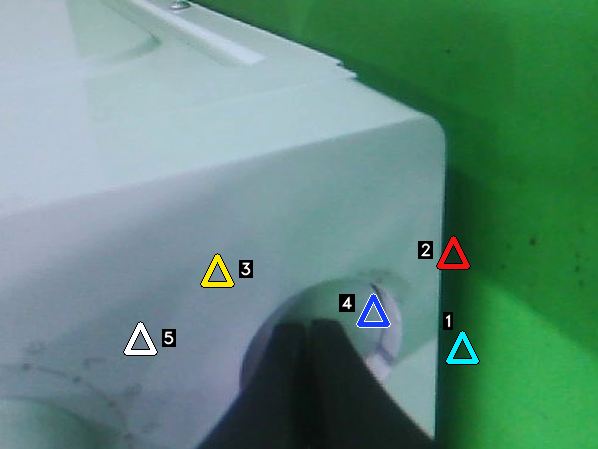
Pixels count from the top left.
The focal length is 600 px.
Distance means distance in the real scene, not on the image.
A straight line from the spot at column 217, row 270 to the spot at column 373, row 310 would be 0.035m long.
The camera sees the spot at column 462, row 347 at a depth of 0.152m.
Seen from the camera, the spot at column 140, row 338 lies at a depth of 0.099m.
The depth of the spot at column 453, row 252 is 0.147m.
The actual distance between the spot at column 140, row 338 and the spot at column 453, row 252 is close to 0.080m.
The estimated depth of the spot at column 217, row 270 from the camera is 0.100m.
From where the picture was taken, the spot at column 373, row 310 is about 0.119m away.
